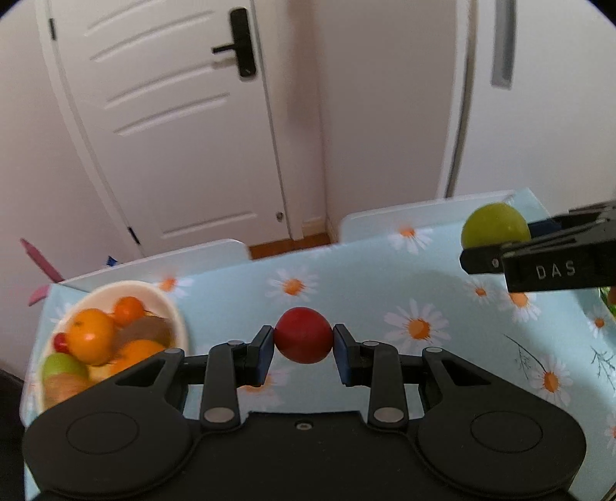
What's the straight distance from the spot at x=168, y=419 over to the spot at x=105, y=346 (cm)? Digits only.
25.7
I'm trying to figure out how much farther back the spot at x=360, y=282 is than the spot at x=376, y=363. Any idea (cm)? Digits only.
21.1
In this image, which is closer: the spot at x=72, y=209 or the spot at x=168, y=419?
spot at x=168, y=419
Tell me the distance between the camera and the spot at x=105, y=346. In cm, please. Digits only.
23.8
